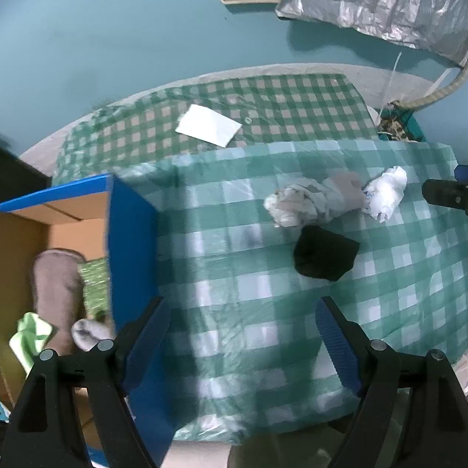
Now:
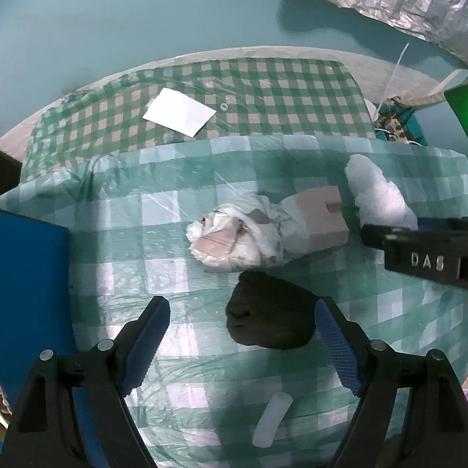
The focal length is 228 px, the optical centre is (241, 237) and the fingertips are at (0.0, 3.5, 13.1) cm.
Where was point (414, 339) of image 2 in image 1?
[425, 283]
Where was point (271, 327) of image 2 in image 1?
[328, 262]
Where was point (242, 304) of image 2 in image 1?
[307, 246]
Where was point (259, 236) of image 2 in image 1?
[315, 200]
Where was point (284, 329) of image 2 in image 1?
[337, 264]
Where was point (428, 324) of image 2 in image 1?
[433, 274]
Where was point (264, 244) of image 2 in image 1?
[318, 204]
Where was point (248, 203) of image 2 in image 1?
[304, 182]
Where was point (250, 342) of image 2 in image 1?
[314, 273]
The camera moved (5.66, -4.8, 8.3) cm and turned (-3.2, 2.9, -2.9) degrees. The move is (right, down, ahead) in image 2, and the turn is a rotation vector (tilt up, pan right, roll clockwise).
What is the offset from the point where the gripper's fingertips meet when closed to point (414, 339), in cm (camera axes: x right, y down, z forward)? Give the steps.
In image 1: (425, 283)
Lens distortion: too large to triangulate
Estimated depth ≈ 18.7 cm
Right of the camera ≈ 19.9 cm
Down from the camera ≈ 11.8 cm
From the fingertips = (right, down, depth) − fingertips = (19.9, 11.8, 18.7) − (0.0, 3.5, 13.1) = (19.9, 8.3, 5.6) cm
Between the fingers? no
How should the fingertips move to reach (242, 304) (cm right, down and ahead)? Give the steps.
In image 1: (307, 246)
Lens distortion: small
Without the rotation = (307, 246) rotated by (3.2, -2.9, 2.9) degrees = (294, 236)
Shift in y = 236 − 304 = -68 px
Pixels from centre = 236 − 237 = -1 px
Depth = (focal length × move down − pixels from centre × move ahead) ÷ shift = (228 × (-4.8) − (-1) × 8.3) ÷ (-68) = (-1094.4 − (-8.3)) ÷ (-68) = -1086.1 ÷ (-68) = 16.0 cm
Right of the camera ≈ 0.1 cm
Down from the camera ≈ 4.9 cm
From the fingertips = (right, down, depth) − fingertips = (0.1, 4.9, 16.0) − (0.0, 3.5, 13.1) = (0.1, 1.4, 2.9) cm
Between the fingers? no
